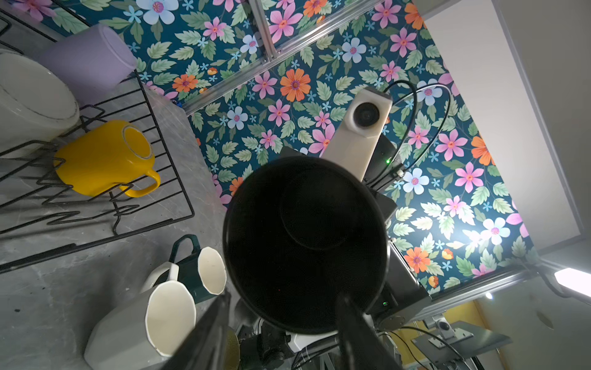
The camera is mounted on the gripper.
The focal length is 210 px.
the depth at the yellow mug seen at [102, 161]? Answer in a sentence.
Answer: Along the camera's viewing axis, the yellow mug seen at [102, 161] is 283 mm out.
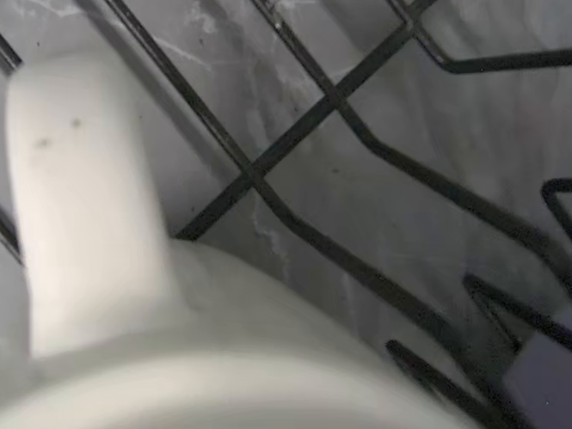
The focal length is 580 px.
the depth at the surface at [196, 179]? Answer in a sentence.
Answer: Along the camera's viewing axis, the surface at [196, 179] is 147 mm out.
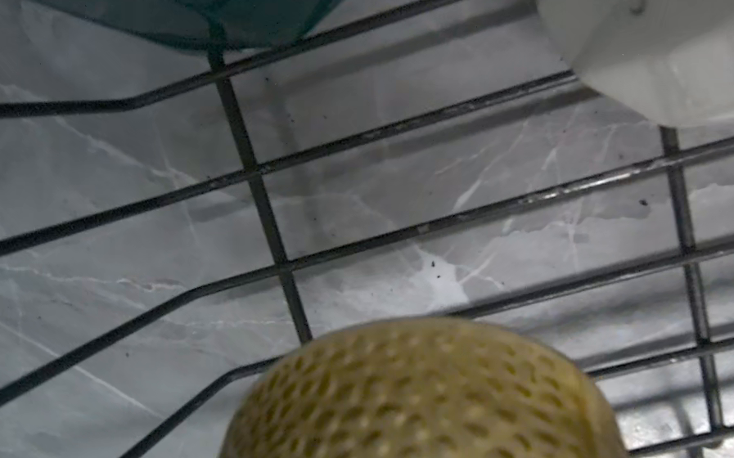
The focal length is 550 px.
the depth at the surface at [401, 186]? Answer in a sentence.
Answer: Along the camera's viewing axis, the surface at [401, 186] is 168 mm out.
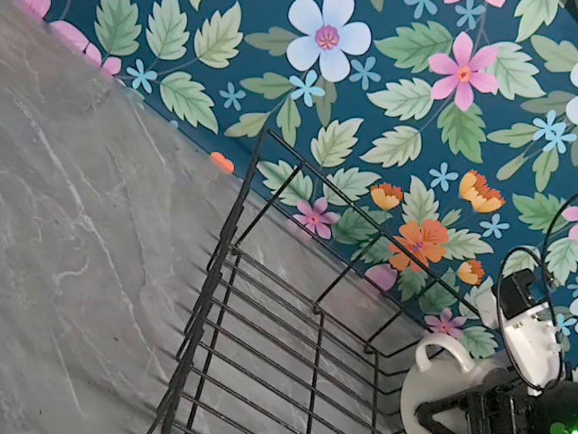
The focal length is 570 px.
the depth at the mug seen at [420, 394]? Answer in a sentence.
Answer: Along the camera's viewing axis, the mug seen at [420, 394] is 490 mm out.
